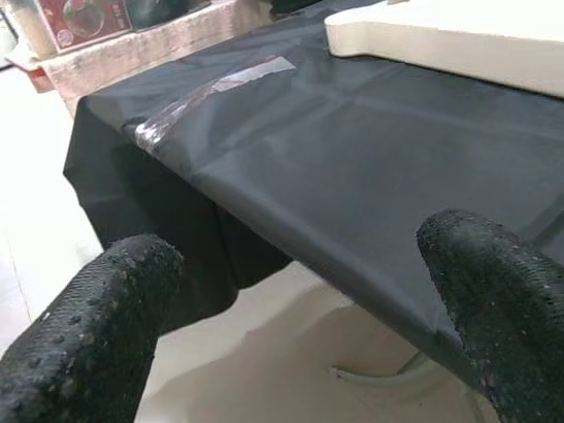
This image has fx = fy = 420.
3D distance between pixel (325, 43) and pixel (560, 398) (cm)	45.1
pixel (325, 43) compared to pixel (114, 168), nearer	pixel (325, 43)
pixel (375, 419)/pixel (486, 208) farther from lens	pixel (375, 419)
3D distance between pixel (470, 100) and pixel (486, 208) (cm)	11.5
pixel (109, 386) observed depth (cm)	6.7
